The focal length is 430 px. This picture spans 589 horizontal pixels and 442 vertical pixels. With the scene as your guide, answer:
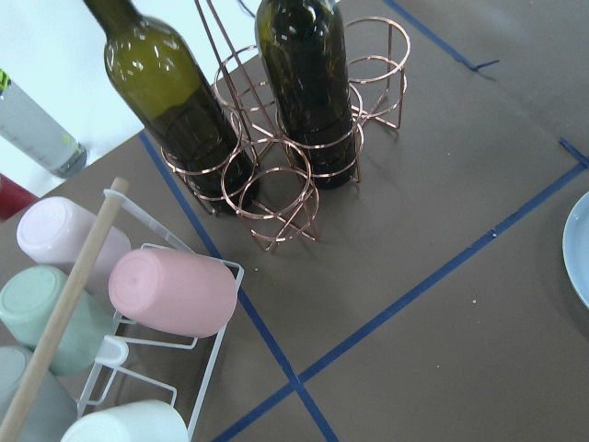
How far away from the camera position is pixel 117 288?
0.342m

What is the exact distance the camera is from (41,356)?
0.317m

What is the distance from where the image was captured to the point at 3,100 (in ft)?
1.995

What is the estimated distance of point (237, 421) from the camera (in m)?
0.435

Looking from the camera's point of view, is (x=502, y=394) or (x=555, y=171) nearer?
(x=502, y=394)

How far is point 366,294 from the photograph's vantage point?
46.4 centimetres

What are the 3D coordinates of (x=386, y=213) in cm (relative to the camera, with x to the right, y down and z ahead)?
(10.7, -1.2, 49.6)

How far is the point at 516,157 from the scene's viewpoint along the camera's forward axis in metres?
0.497

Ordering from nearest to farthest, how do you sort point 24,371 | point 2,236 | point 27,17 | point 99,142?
point 24,371
point 2,236
point 99,142
point 27,17

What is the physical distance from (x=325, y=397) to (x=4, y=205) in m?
0.547

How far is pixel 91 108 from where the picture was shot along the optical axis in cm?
73.8

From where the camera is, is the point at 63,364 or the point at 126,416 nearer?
the point at 126,416

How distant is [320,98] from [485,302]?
26.5 cm

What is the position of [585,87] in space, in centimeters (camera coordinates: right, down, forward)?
(35.4, -16.6, 51.8)

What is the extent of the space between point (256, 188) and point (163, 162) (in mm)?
147

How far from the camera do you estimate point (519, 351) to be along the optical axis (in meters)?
0.417

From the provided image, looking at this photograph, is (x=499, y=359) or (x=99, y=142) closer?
(x=499, y=359)

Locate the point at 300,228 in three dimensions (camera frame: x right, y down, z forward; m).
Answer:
(0.006, 0.006, 0.501)

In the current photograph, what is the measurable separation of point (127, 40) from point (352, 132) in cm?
23.1

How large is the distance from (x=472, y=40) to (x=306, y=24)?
0.349m

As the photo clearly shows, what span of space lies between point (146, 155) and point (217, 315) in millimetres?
292

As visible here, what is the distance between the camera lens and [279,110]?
41.0 cm

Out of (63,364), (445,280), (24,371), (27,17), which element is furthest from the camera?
(27,17)
